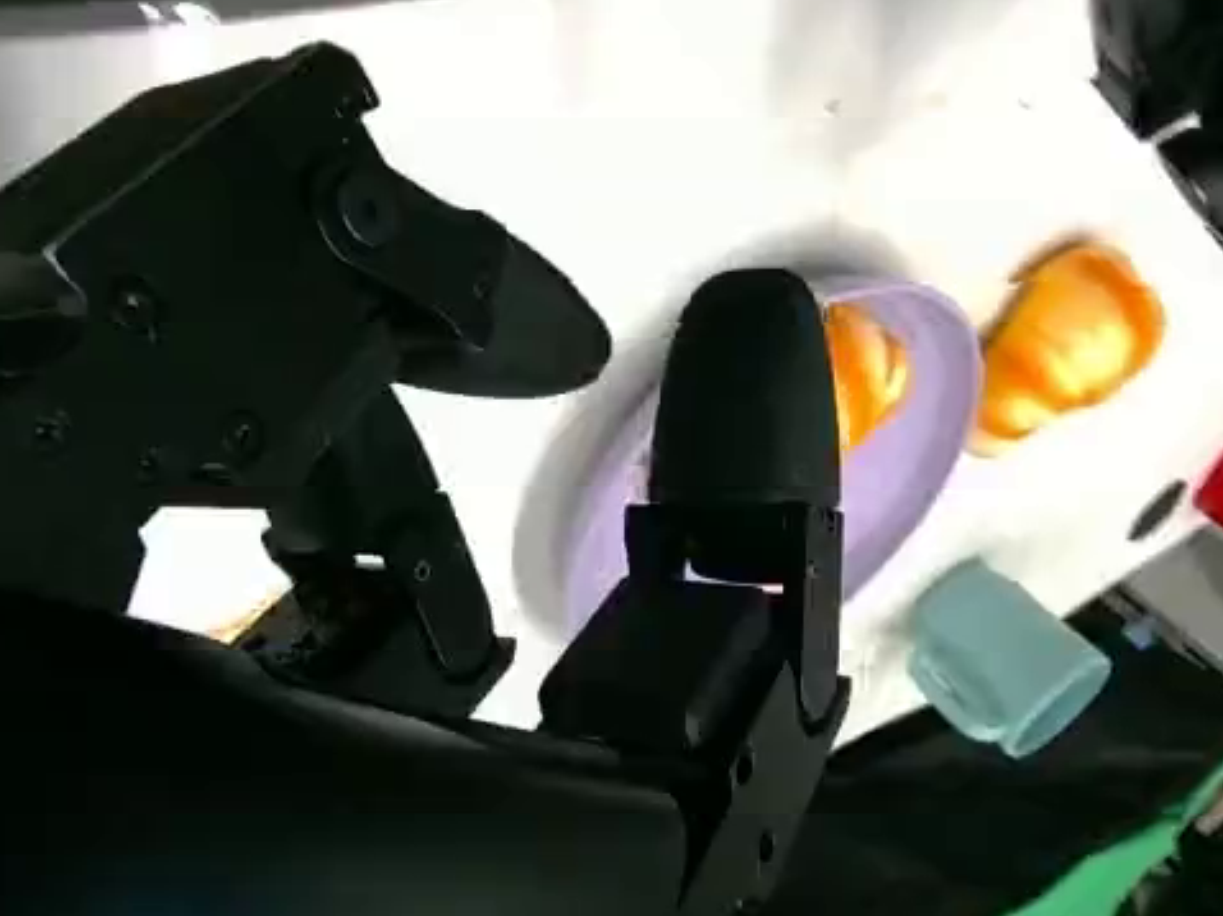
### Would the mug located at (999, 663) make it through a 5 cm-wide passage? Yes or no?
no

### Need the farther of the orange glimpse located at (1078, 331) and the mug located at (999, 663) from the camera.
the mug

